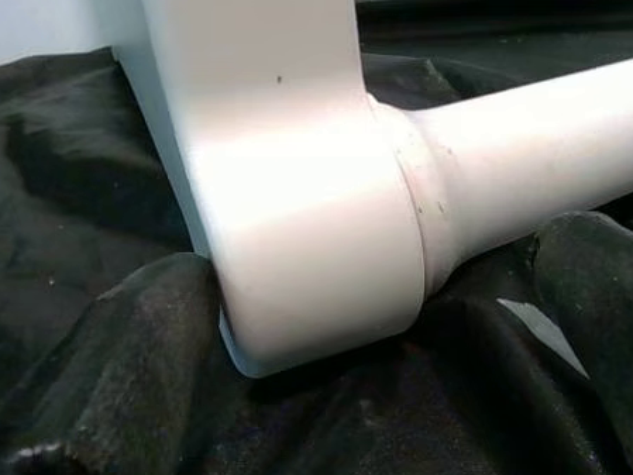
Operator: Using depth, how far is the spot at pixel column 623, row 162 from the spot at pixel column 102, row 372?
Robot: Roughly 0.12 metres.
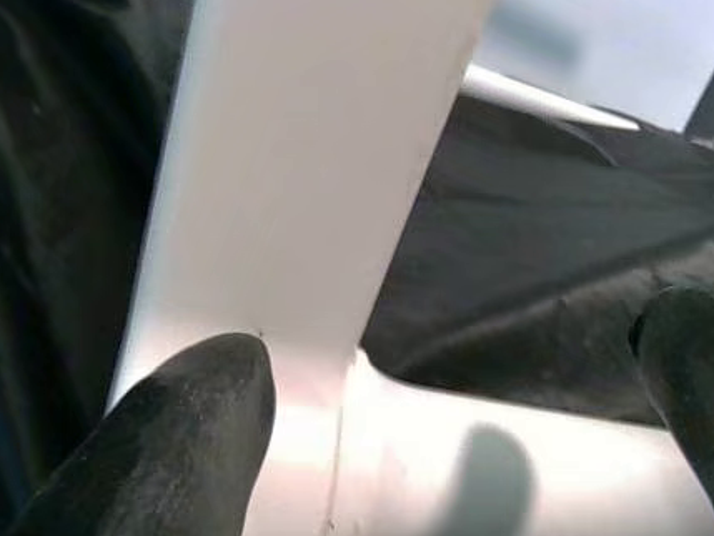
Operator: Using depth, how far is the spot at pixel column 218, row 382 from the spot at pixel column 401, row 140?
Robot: Roughly 0.05 metres.
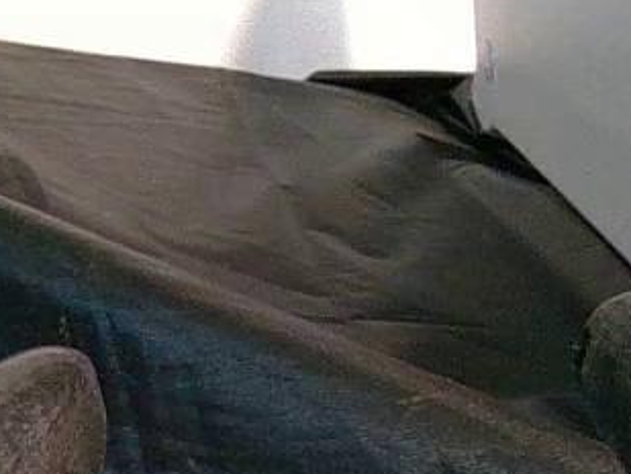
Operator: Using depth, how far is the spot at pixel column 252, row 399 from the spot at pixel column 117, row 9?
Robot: Roughly 0.50 metres.
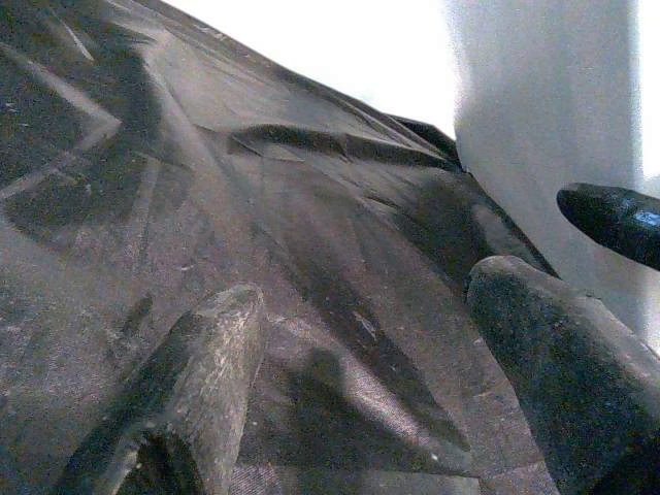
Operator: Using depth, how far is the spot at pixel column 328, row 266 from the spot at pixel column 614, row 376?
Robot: Roughly 0.14 metres.
